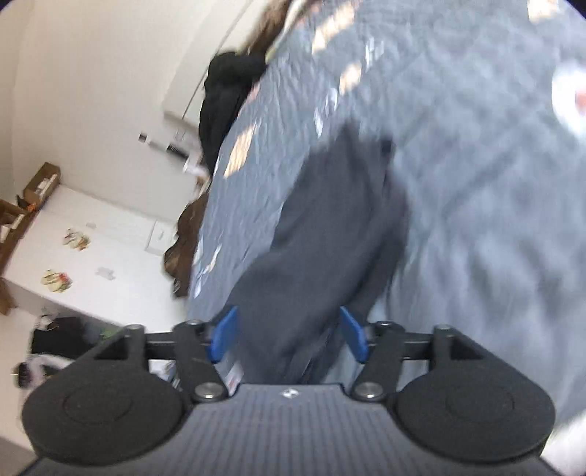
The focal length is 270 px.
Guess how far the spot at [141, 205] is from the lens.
2312 millimeters
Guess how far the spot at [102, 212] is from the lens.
2096 millimeters
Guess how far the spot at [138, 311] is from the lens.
1814 millimeters
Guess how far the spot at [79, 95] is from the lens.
1374 millimeters
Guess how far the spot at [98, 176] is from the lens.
1984 millimeters
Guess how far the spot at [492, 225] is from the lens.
148 millimeters
